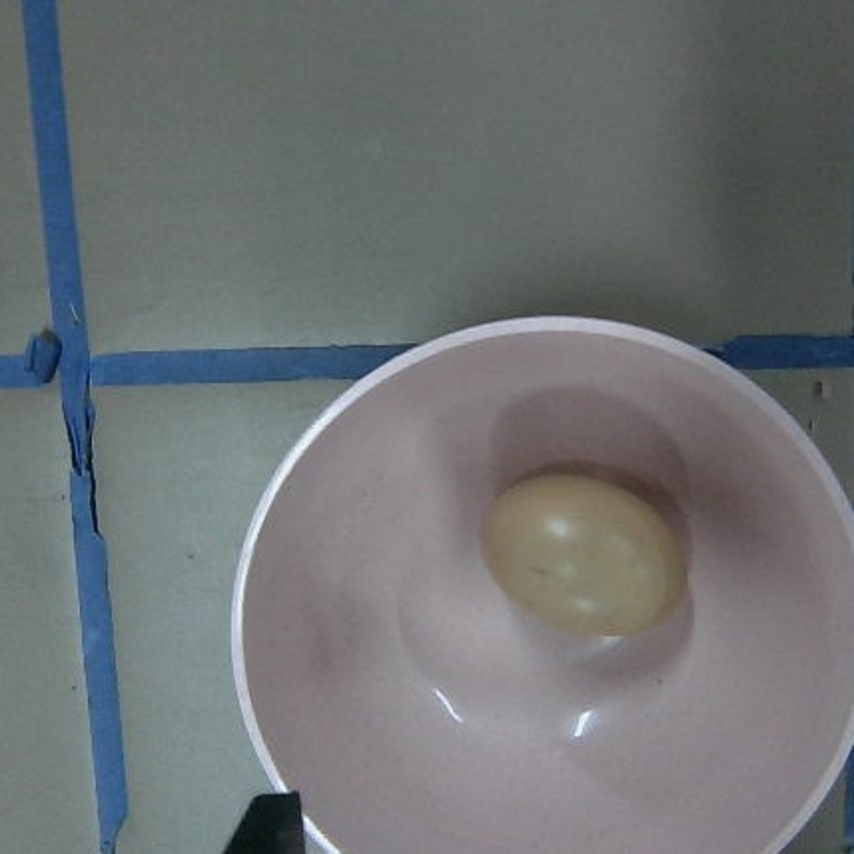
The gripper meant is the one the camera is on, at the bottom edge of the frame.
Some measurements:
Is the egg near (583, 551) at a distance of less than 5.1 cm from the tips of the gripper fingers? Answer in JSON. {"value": false}
